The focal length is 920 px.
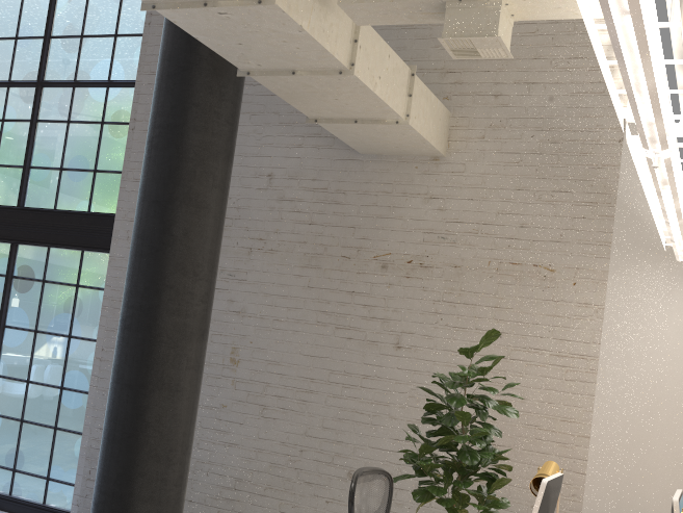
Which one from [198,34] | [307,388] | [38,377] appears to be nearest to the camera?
[198,34]

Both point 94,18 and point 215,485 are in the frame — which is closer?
point 215,485

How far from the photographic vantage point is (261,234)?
6508 millimetres

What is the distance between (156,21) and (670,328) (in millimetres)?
4339

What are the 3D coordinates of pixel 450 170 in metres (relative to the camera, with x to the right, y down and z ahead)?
(0.70, -0.56, 6.07)

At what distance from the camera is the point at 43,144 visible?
7.77 meters

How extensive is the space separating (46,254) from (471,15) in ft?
16.4

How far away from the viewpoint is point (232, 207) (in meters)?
6.63

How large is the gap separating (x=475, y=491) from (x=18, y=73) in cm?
615

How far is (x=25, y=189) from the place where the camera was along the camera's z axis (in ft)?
25.5

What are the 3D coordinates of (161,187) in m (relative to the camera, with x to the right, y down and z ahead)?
(-1.02, -0.39, 5.18)

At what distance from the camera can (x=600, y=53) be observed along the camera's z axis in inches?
93.8

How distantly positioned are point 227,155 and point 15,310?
328 centimetres

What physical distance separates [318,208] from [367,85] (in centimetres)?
177

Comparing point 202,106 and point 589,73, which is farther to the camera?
point 589,73

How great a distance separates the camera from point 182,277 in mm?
5132

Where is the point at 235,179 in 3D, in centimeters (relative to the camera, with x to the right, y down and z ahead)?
(-77, -56, 665)

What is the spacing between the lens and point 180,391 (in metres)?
5.12

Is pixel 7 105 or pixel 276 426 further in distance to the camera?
pixel 7 105

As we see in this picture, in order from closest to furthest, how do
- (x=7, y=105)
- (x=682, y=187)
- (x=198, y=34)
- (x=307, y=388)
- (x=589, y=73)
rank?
(x=682, y=187)
(x=198, y=34)
(x=589, y=73)
(x=307, y=388)
(x=7, y=105)

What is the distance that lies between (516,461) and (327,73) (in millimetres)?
2660

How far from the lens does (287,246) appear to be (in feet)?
21.1

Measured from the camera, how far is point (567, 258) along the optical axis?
18.8ft
